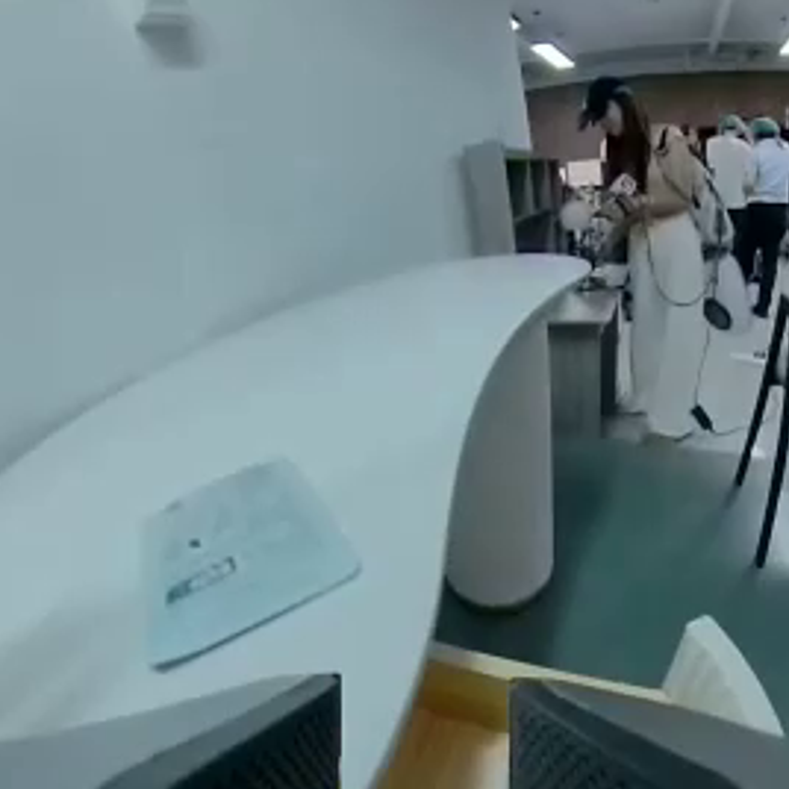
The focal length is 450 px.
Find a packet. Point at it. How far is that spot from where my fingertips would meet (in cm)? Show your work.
Where the fingertips would meet: at (400, 667), depth ≈ 10.7 cm
Packet: at (239, 557), depth ≈ 23.9 cm
Ahead = object depth - fingertip depth = 23.9 - 10.7 = 13.2 cm
Right of the fingertips ≈ -10.0 cm
Down from the fingertips ≈ 0.4 cm
Total distance = √(ahead² + right² + down²) = √(13.2² + (-10.0)² + 0.4²) = 16.6 cm
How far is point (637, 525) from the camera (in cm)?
119.3
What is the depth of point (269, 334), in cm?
66.4
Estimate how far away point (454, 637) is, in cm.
98.8
